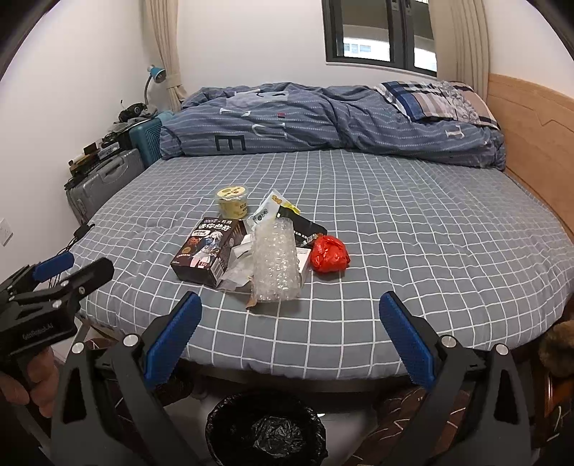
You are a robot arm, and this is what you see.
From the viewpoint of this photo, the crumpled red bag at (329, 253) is 36 cm away.
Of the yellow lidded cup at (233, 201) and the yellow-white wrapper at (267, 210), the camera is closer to the yellow-white wrapper.
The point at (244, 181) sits 73 cm from the camera.
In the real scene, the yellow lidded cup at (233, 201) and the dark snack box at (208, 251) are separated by 17 cm, point to point.
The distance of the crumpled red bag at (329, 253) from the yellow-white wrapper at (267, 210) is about 15 cm.
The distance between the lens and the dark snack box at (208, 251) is 38 cm.
